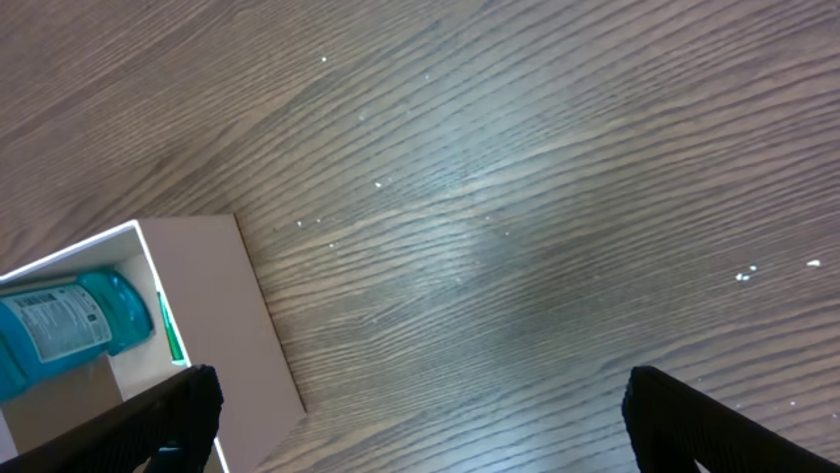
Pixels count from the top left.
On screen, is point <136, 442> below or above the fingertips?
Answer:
below
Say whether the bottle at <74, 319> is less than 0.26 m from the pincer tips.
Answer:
no
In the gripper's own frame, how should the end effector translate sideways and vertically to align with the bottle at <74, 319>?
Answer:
0.272 m to the left, 0.129 m down
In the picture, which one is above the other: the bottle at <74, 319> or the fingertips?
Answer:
the bottle at <74, 319>
